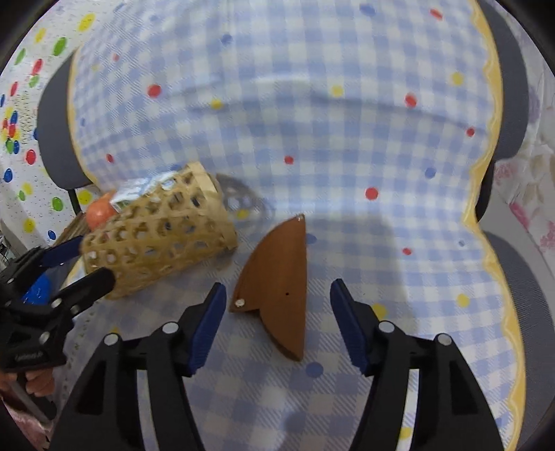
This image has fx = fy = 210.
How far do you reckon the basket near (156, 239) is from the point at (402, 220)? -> Best guess: 24.0 cm.
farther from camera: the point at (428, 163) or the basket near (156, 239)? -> the point at (428, 163)
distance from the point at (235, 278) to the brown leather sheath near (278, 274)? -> ~4.0 cm
